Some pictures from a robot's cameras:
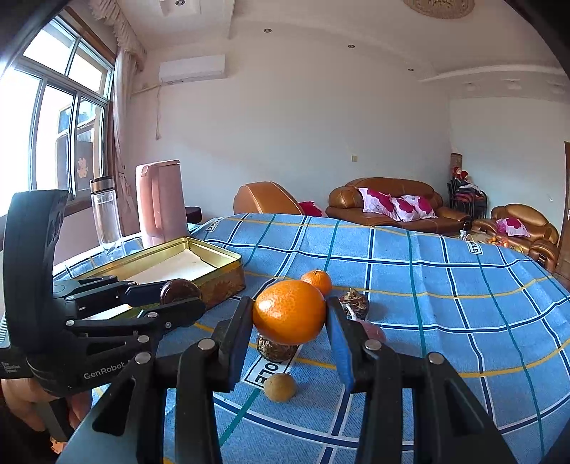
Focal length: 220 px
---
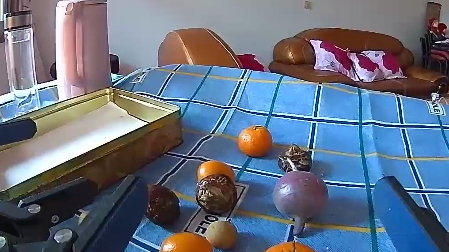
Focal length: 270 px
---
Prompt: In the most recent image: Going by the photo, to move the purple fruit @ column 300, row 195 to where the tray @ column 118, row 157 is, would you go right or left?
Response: left

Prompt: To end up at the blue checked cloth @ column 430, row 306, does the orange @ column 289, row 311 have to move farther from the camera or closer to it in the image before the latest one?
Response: farther

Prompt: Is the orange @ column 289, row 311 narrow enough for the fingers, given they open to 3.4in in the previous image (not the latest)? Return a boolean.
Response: true

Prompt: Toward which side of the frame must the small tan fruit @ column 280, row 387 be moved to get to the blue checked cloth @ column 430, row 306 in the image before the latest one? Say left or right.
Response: right

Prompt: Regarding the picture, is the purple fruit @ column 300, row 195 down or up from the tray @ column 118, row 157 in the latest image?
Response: down

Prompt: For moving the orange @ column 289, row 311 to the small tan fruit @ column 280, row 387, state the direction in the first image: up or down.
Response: down

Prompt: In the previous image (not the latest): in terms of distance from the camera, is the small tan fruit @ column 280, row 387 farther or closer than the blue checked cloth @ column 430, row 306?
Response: closer

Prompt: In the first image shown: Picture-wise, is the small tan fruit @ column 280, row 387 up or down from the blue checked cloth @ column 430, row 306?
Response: down

